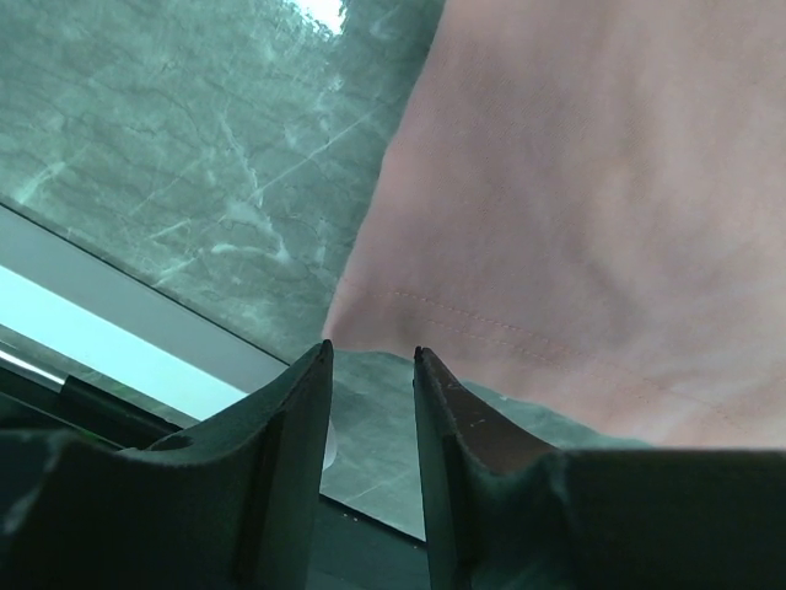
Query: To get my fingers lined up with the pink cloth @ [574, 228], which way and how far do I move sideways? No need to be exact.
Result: right: 5 cm
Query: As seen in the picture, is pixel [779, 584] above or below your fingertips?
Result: below
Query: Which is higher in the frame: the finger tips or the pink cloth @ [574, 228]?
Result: the pink cloth @ [574, 228]
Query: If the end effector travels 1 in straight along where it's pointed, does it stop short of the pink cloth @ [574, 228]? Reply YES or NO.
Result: NO
